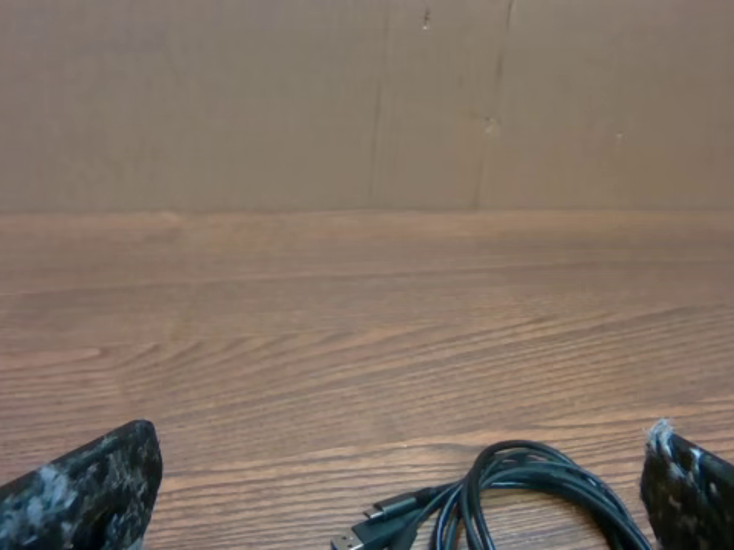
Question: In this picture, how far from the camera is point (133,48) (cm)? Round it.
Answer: 51cm

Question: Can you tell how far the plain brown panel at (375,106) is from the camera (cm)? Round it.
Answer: 58cm

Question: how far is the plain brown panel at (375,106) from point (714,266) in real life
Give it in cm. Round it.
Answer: 45cm

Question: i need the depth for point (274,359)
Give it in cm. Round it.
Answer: 38cm

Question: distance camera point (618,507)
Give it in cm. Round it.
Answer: 26cm

